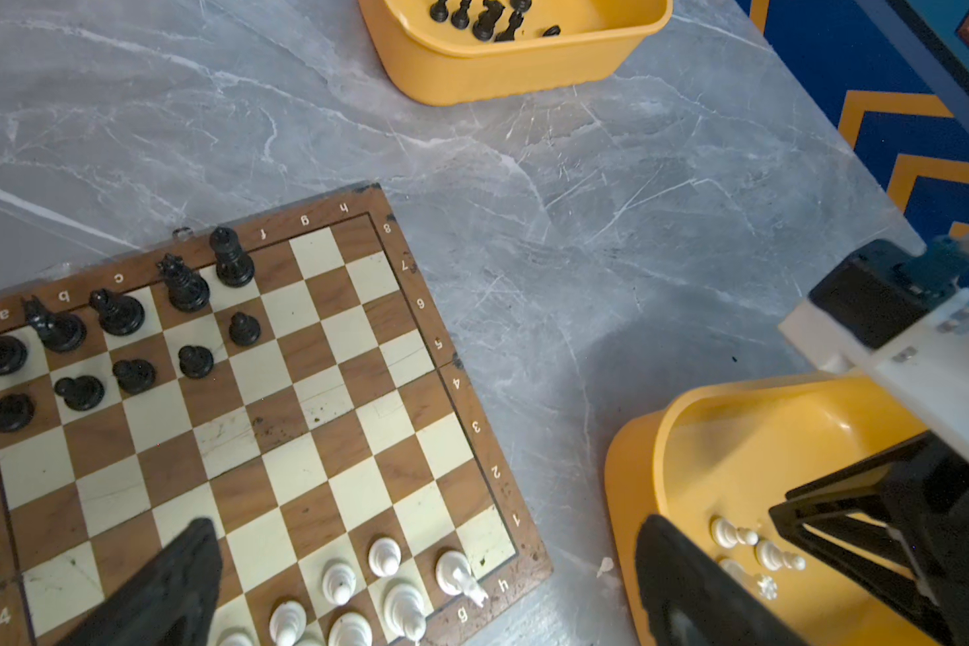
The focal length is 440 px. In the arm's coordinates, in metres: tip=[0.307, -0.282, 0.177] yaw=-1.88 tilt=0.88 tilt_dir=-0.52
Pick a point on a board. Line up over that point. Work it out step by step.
Board: pixel (306, 423)
Going straight down, the gripper lands at: (355, 509)
Error right in the picture ≈ -0.027 m
Error up in the picture ≈ 0.040 m
Picture right, in the arm's axes = (cos(yaw), sin(yaw)) = (cos(-1.88), sin(-1.88)) = (-0.304, -0.953)
Picture up, in the arm's axes = (-sin(yaw), cos(yaw)) = (0.953, -0.304)
Move = error right × picture right + error up × picture up = -0.027 × (-0.304, -0.953) + 0.040 × (0.953, -0.304) = (0.046, 0.014) m
Target = tip + move = (0.307, -0.282) + (0.046, 0.014) = (0.353, -0.268) m
Distance to move = √(0.046² + 0.014²) = 0.048 m
Already lined up (within 0.02 m)? 0.048 ≥ 0.02, so no
